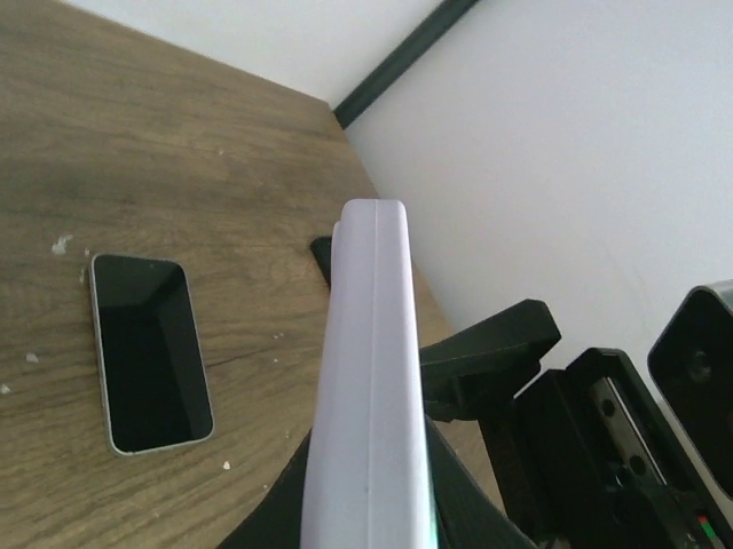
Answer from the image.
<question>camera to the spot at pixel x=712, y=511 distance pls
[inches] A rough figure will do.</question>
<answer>5 inches.</answer>
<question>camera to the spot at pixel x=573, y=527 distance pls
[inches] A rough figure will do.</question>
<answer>6 inches.</answer>
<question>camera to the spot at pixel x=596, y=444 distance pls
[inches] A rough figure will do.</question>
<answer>6 inches.</answer>
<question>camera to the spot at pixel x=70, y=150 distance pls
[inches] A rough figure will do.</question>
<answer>14 inches.</answer>
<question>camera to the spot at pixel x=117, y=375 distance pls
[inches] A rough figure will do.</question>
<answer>12 inches.</answer>
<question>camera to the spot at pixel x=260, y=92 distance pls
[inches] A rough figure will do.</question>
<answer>25 inches.</answer>
